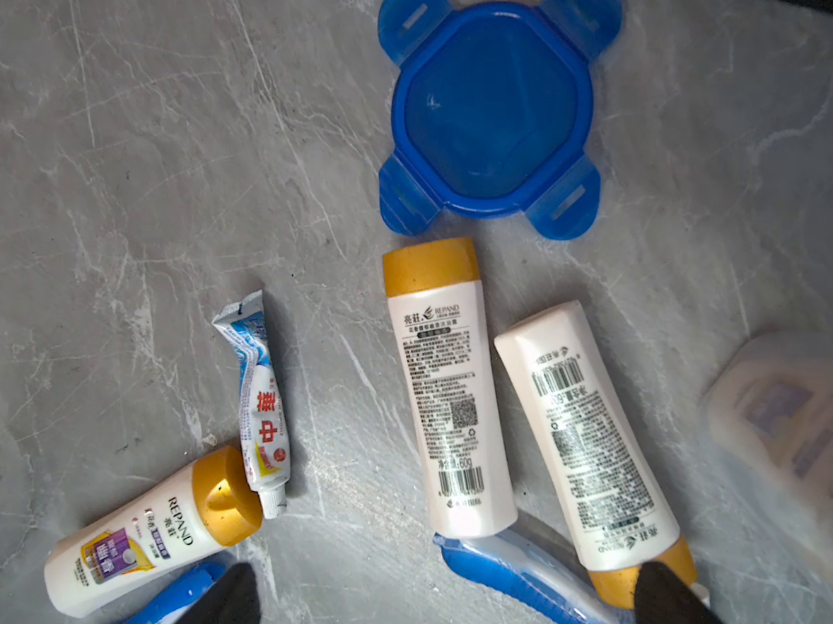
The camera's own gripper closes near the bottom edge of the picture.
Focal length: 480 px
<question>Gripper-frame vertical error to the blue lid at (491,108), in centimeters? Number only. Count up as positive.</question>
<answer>7.2</answer>
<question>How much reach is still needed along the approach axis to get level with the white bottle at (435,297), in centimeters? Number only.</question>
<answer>11.8</answer>
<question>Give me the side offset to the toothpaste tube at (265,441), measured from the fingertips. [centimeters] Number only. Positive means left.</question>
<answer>8.8</answer>
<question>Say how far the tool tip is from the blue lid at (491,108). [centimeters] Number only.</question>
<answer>17.4</answer>
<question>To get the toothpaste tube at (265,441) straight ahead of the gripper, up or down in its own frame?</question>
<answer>down</answer>
